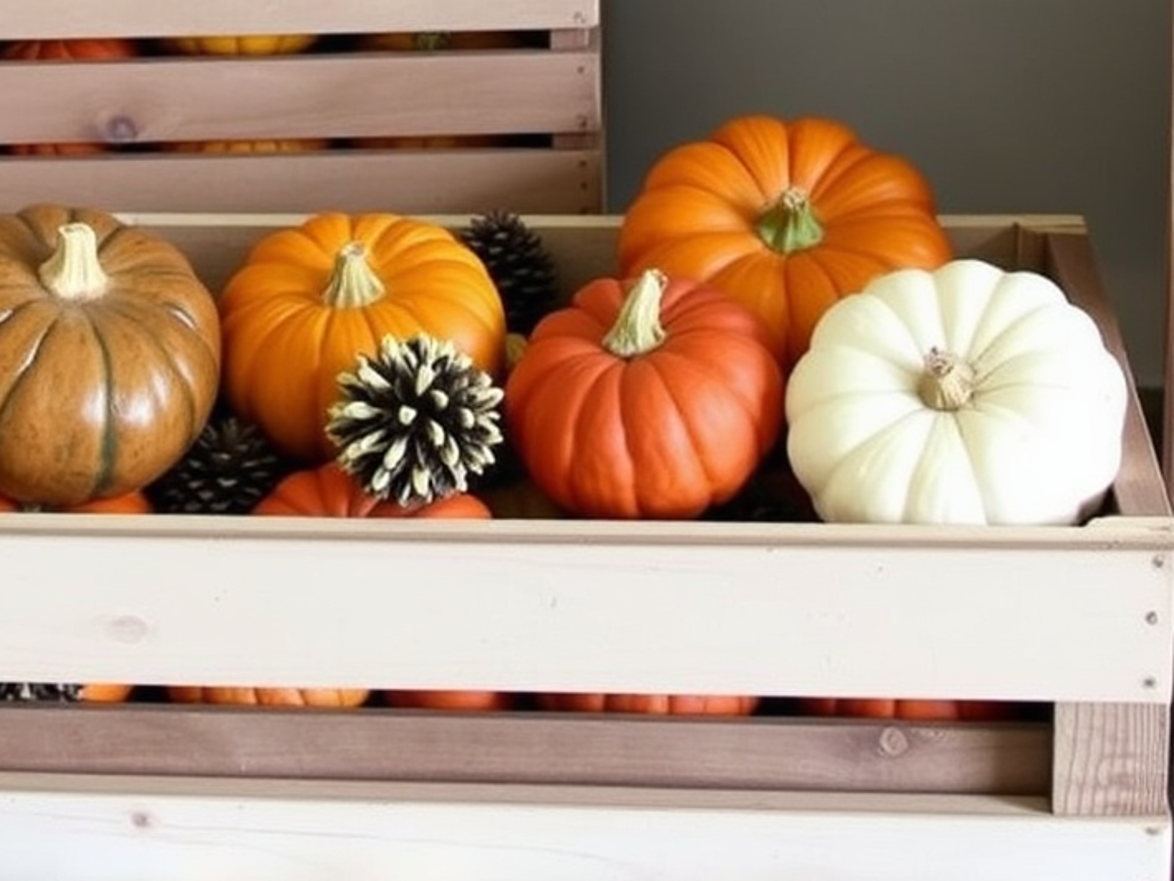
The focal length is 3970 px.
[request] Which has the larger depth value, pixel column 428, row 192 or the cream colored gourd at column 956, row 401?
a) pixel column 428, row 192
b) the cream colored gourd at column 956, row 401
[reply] a) pixel column 428, row 192
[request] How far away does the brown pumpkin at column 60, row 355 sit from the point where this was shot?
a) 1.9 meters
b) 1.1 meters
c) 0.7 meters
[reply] a) 1.9 meters
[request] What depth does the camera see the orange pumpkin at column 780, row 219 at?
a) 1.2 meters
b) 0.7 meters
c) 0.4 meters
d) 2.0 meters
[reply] d) 2.0 meters
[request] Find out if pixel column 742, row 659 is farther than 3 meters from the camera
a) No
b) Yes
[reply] a) No
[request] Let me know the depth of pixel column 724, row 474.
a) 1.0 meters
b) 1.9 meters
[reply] b) 1.9 meters
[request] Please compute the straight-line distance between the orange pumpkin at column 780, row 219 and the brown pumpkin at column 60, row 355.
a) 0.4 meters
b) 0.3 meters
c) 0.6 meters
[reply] a) 0.4 meters
